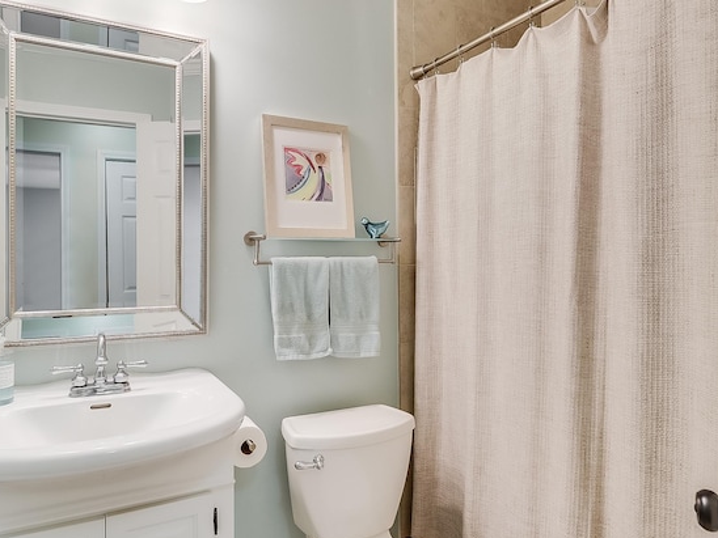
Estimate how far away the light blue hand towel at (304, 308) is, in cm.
147.6
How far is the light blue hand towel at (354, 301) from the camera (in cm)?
154.5
